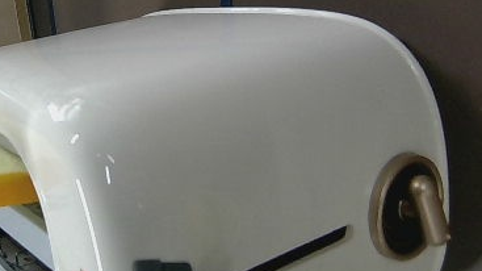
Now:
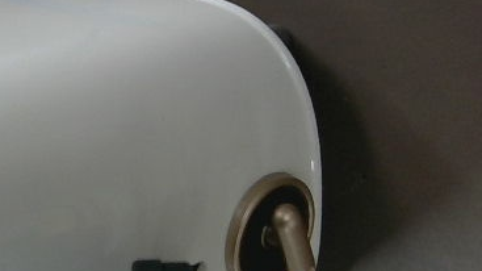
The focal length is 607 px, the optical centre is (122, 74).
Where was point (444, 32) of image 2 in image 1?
out of view
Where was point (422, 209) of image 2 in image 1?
out of view
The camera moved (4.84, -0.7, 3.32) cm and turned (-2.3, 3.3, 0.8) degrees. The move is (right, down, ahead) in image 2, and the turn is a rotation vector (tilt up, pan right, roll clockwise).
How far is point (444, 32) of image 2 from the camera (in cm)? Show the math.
In image 1: out of view, so can't triangulate
Depth by eye: about 17.6 cm
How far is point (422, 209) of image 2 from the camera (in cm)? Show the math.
In image 1: out of view, so can't triangulate
Depth by eye: about 19.6 cm
